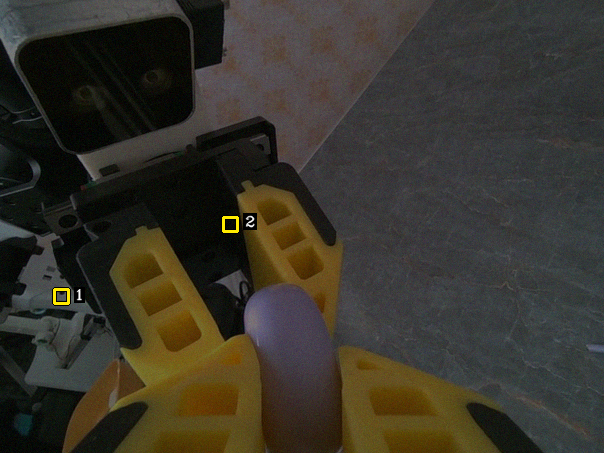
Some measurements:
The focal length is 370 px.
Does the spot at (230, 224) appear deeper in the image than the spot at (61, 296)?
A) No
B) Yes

A

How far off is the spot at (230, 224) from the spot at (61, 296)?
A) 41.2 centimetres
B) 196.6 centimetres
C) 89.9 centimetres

A

